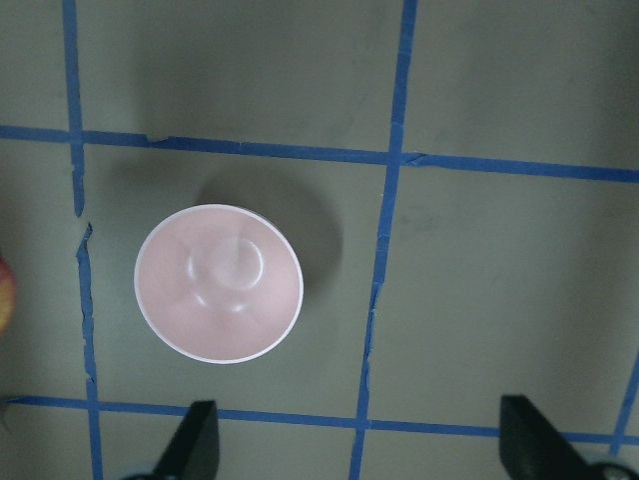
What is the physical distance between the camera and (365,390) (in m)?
0.41

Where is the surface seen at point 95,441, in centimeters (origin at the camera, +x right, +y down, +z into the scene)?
(-20.9, 18.5, 42.8)

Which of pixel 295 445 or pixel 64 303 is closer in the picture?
pixel 64 303

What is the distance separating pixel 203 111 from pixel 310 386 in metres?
0.25

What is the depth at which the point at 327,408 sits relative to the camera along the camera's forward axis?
417 mm

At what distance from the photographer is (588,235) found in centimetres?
36.9

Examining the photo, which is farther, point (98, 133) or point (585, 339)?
point (585, 339)

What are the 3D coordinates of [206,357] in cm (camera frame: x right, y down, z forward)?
(-8.6, 8.7, 34.8)

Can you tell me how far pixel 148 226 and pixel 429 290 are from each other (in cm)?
23.6

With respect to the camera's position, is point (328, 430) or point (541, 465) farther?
point (328, 430)

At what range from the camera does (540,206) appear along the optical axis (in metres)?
0.36

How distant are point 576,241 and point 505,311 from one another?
0.08m

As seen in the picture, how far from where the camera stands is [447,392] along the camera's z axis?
410mm

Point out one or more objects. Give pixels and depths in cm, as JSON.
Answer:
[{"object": "bowl", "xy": [220, 281], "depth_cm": 38.3}]

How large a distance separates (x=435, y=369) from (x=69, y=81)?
1.224 ft

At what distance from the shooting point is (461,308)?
0.39 meters

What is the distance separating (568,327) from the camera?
1.282ft

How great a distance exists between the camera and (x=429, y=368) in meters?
0.40
